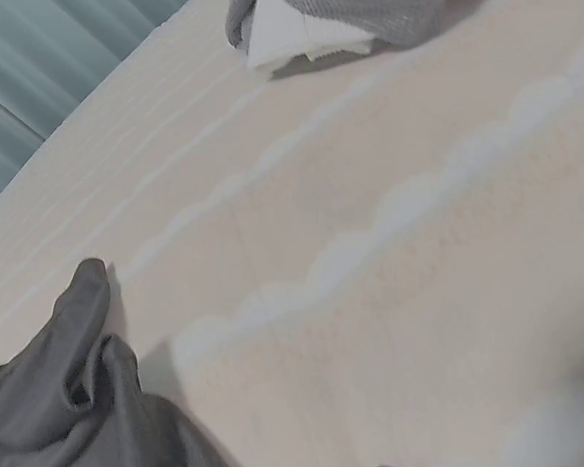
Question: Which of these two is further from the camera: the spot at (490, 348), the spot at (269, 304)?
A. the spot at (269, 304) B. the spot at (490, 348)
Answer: A.

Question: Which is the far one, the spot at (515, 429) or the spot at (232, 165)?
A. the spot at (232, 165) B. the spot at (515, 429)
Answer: A.

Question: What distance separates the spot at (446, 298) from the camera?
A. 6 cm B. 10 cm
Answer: B.

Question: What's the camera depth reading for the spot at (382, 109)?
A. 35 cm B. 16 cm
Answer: B.

